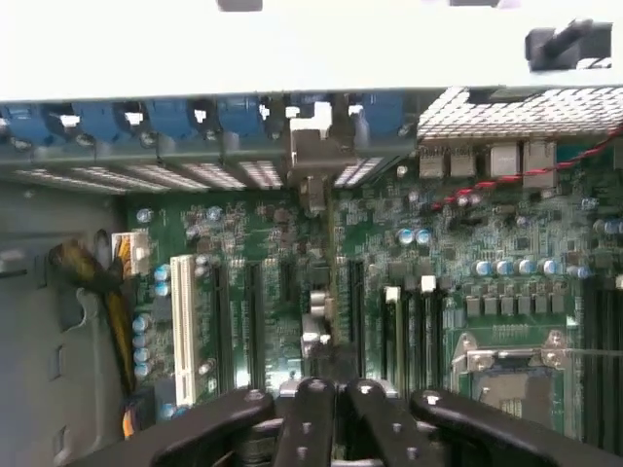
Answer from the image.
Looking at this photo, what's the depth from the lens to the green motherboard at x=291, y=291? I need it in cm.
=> 23.0 centimetres.
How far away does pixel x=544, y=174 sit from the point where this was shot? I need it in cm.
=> 20.2 centimetres.
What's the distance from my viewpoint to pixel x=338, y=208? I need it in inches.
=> 9.1 inches.
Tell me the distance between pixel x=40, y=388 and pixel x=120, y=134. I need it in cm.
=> 12.2 centimetres.
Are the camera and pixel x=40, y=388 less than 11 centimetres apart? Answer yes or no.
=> No.
